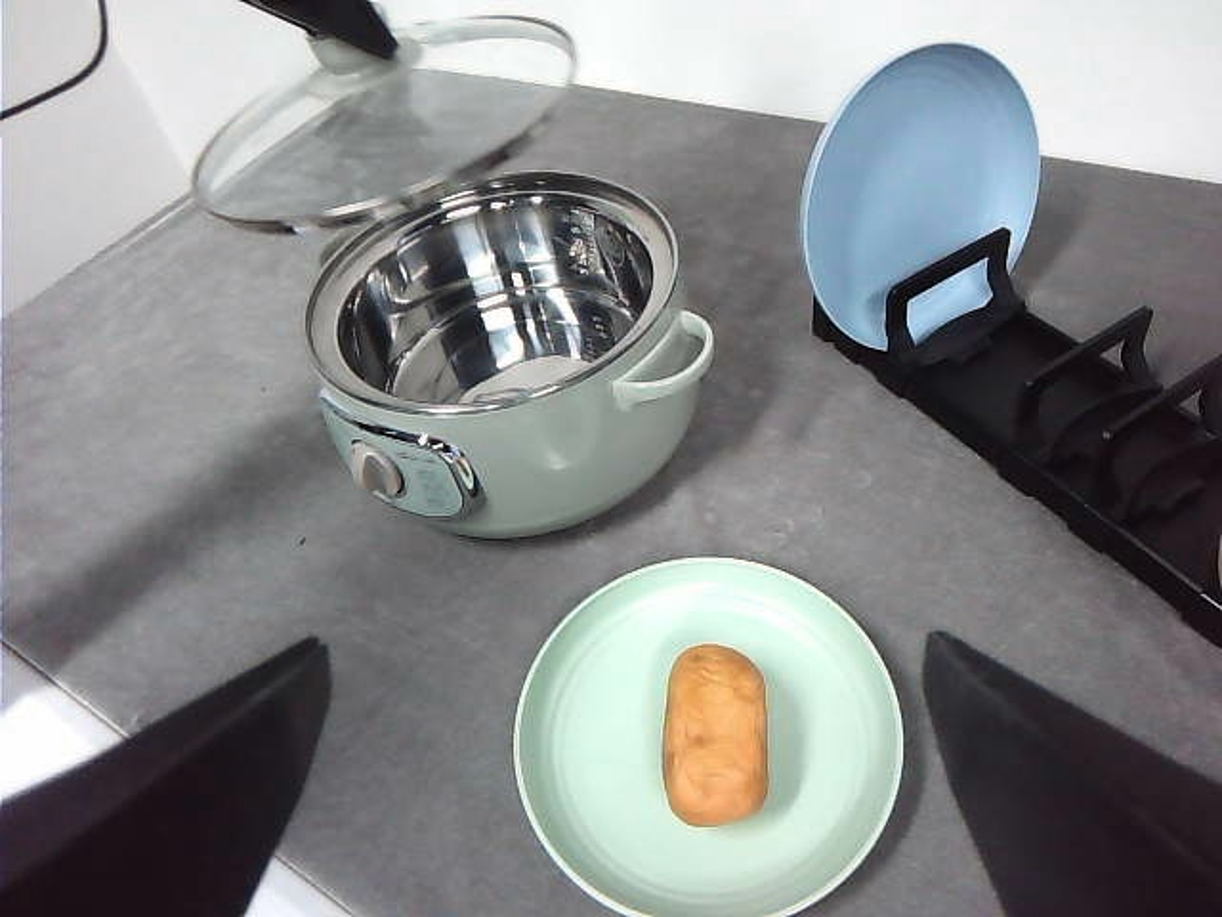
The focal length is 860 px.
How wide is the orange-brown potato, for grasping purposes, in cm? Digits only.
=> 4.8
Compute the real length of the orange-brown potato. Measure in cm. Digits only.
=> 8.8
